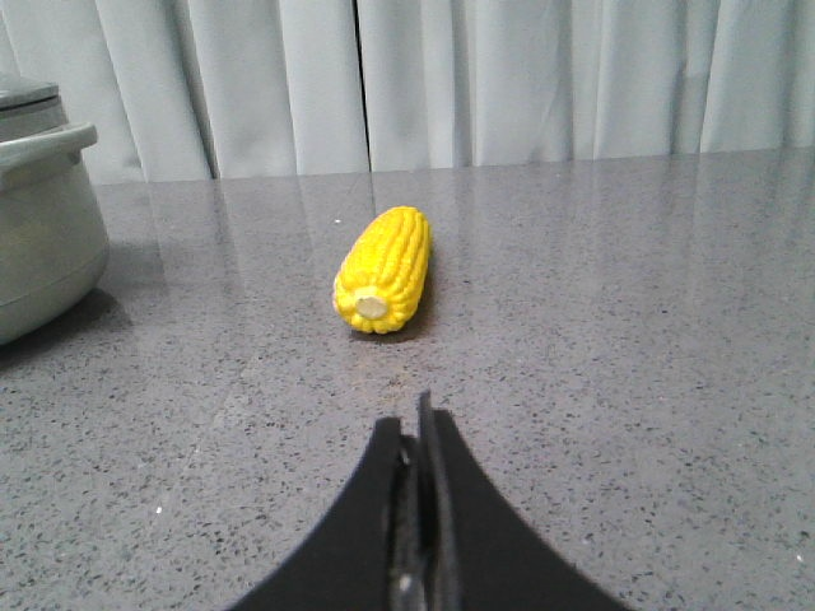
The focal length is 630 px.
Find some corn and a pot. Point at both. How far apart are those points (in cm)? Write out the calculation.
Corn: pixel (380, 279), depth ≈ 34.5 cm
Pot: pixel (52, 228), depth ≈ 37.4 cm
Offset in the image plane ≈ 19.7 cm
Depth offset = 37.4 - 34.5 = 2.9 cm
Straight-line distance = sqrt(offset in the image plane^2 + depth offset^2) = sqrt(19.7^2 + 2.9^2) = 19.9 cm
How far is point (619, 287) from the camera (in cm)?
40.5
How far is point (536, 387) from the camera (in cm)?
30.4
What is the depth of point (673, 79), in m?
0.700
